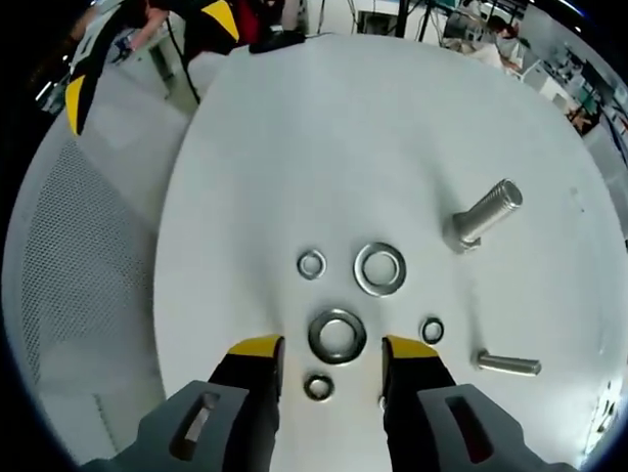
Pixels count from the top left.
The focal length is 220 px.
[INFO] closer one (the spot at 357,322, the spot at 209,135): spot at 357,322
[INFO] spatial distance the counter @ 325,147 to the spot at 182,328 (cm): 18.0
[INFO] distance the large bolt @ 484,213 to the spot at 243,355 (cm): 14.4
